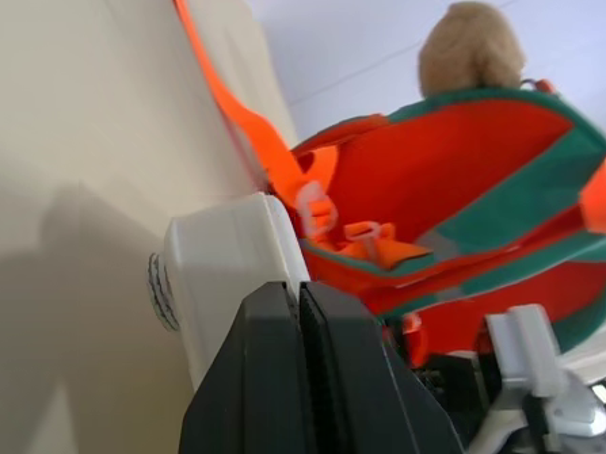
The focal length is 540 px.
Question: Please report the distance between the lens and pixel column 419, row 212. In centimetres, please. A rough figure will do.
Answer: It's about 41cm away.

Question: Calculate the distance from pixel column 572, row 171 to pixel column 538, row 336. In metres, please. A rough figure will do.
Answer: Looks like 0.17m.

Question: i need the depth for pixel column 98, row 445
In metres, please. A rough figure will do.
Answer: Around 0.13m.

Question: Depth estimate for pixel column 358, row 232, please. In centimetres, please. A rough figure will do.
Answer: Around 39cm.

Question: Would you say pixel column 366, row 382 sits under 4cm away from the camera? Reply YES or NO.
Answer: NO

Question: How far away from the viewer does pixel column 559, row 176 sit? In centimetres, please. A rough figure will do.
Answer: The depth is 38cm.

